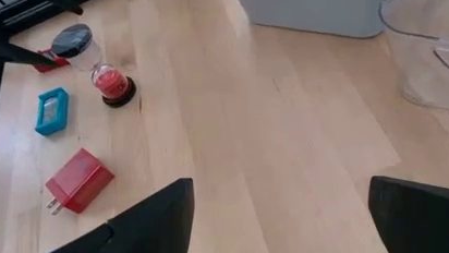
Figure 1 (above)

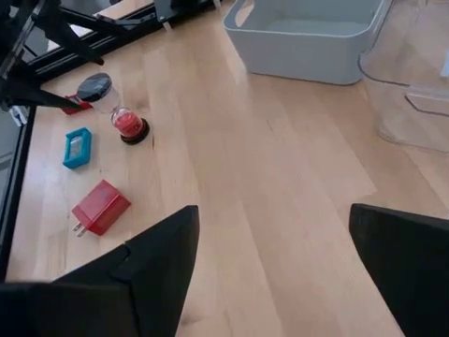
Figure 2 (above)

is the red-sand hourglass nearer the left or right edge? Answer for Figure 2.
left

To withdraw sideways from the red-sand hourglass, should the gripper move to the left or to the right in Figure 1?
right

